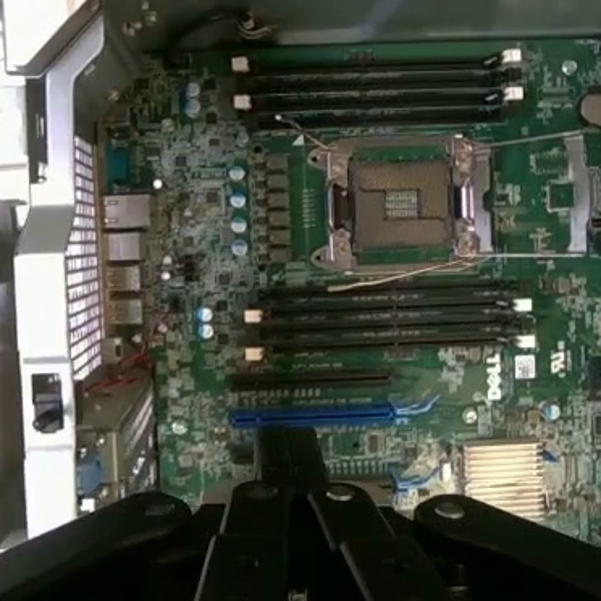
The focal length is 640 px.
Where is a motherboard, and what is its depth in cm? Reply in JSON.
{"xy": [385, 247], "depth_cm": 35.6}
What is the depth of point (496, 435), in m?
0.359
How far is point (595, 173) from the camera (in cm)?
35.3
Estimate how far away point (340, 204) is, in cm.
35.6
